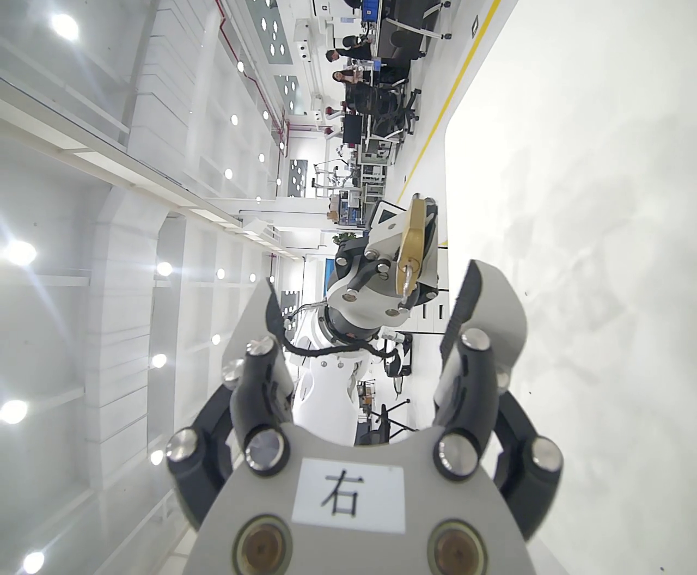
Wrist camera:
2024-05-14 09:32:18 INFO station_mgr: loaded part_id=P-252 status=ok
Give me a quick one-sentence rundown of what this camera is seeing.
A sideways view of a bright, white lab or workshop, with a two-fingered gripper in the foreground, another robot arm with a gold-coloured item at its gripper, and people at desks in the background.
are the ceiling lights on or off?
switched on
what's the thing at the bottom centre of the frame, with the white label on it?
It's a grey robot gripper with black finger linkages.
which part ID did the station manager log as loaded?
The logged part ID is P-252.
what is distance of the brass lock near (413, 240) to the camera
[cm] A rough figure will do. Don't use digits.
fourteen centimetres
